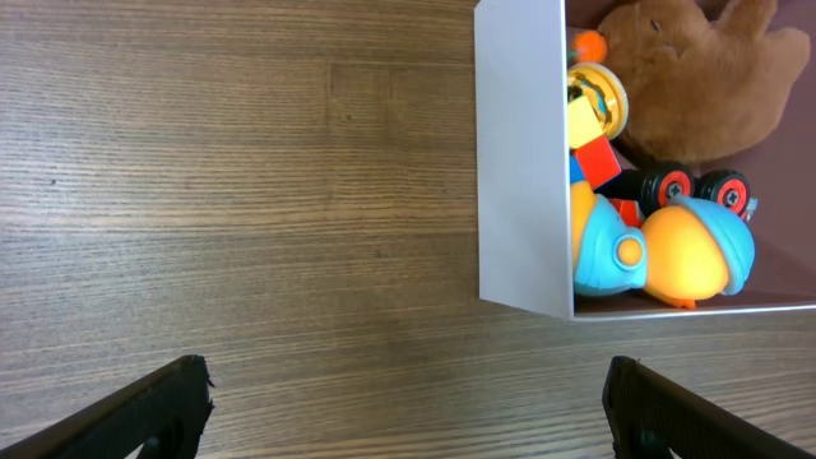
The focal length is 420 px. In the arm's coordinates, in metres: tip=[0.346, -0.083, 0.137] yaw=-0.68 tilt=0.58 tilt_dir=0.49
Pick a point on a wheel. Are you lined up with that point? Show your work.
Wheel: at (723, 186)
Spot straight below the gripper: (342, 307)
Error right in the picture ~ 0.206 m
Error up in the picture ~ 0.071 m
Picture right, in the arm's axes = (cos(yaw), sin(yaw)) = (cos(-0.68), sin(-0.68)) = (0.778, -0.629)
Picture up, in the arm's axes = (-sin(yaw), cos(yaw)) = (0.629, 0.778)
Move = error right * picture right + error up * picture up = 0.206 * (0.778, -0.629) + 0.071 * (0.629, 0.778) = (0.205, -0.074) m
Goal = tip + move = (0.346, -0.083) + (0.205, -0.074) = (0.551, -0.157) m
Length of the move = sqrt(0.205**2 + (-0.074)**2) = 0.218 m
Lined up (within 0.02 m)? 0.218 >= 0.02, so no
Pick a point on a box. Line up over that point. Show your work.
Box: at (525, 256)
Spot straight below the gripper: (342, 307)
Error right in the picture ~ 0.081 m
Error up in the picture ~ 0.030 m
Picture right, in the arm's axes = (cos(yaw), sin(yaw)) = (cos(-0.68), sin(-0.68)) = (0.778, -0.629)
Picture up, in the arm's axes = (-sin(yaw), cos(yaw)) = (0.629, 0.778)
Move = error right * picture right + error up * picture up = 0.081 * (0.778, -0.629) + 0.030 * (0.629, 0.778) = (0.082, -0.028) m
Goal = tip + move = (0.346, -0.083) + (0.082, -0.028) = (0.428, -0.111) m
Length of the move = sqrt(0.082**2 + (-0.028)**2) = 0.087 m
Lined up before the move (within 0.02 m)? 0.087 >= 0.02, so no
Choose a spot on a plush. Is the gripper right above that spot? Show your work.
Plush: at (706, 72)
Spot straight below the gripper: (342, 307)
Error right in the picture ~ 0.187 m
Error up in the picture ~ 0.132 m
Picture right, in the arm's axes = (cos(yaw), sin(yaw)) = (cos(-0.68), sin(-0.68)) = (0.778, -0.629)
Picture up, in the arm's axes = (-sin(yaw), cos(yaw)) = (0.629, 0.778)
Move = error right * picture right + error up * picture up = 0.187 * (0.778, -0.629) + 0.132 * (0.629, 0.778) = (0.229, -0.015) m
Goal = tip + move = (0.346, -0.083) + (0.229, -0.015) = (0.575, -0.098) m
Length of the move = sqrt(0.229**2 + (-0.015)**2) = 0.229 m
Lined up (within 0.02 m)? 0.229 >= 0.02, so no
